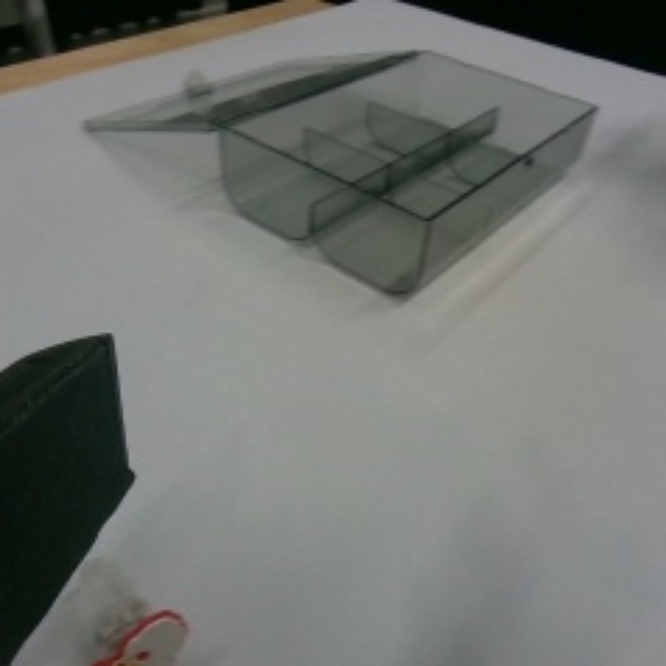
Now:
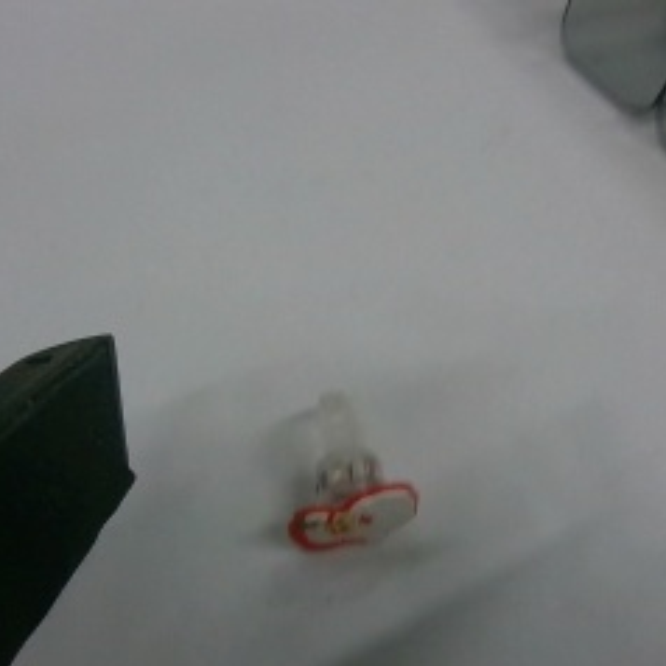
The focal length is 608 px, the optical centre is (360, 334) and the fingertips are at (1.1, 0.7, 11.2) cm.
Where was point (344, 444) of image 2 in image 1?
[110, 601]
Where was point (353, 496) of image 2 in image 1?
[123, 640]
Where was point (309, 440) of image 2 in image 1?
[82, 611]
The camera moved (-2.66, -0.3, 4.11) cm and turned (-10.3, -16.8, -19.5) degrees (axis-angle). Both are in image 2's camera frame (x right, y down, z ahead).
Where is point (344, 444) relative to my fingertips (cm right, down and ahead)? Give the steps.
Match in image 1: (110, 601)
Lens distortion: small
Without the rotation = (110, 601) rotated by (10.3, 16.8, 19.5) degrees = (258, 407)
Parallax in x = 258 - 344 = -86 px
Pixels from centre = 258 - 360 = -102 px
Depth = (focal length * move right - pixels from centre * move ahead) / parallax = (608 * (-2.66) - (-102) * 4.11) / (-86) = (-1617.28 - (-419.22)) / (-86) = -1198.06 / (-86) = 13.9 cm
Right of the camera = (x - centre x) * depth / focal length = (344 - 360) * 13.9 / 608 = -0.4 cm
Down from the camera = (y - centre y) * depth / focal length = (444 - 334) * 13.9 / 608 = 2.5 cm
Offset = (right, down, depth) - fingertips = (-0.4, 2.5, 13.9) - (1.1, 0.7, 11.2) = (-1.5, 1.8, 2.7) cm
Is that point where the fingertips would close? no
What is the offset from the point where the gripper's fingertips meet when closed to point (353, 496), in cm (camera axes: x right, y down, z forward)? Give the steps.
Match in image 1: (123, 640)
Lens distortion: small
Without the rotation = (123, 640) rotated by (10.3, 16.8, 19.5) degrees = (259, 442)
Parallax in x = 259 - 353 = -94 px
Pixels from centre = 259 - 360 = -101 px
Depth = (focal length * move right - pixels from centre * move ahead) / parallax = (608 * (-2.66) - (-101) * 4.11) / (-94) = (-1617.28 - (-415.11)) / (-94) = -1202.17 / (-94) = 12.8 cm
Right of the camera = (x - centre x) * depth / focal length = (353 - 360) * 12.8 / 608 = -0.1 cm
Down from the camera = (y - centre y) * depth / focal length = (496 - 334) * 12.8 / 608 = 3.4 cm
Offset = (right, down, depth) - fingertips = (-0.1, 3.4, 12.8) - (1.1, 0.7, 11.2) = (-1.2, 2.7, 1.6) cm
Is that point where the fingertips would close? no
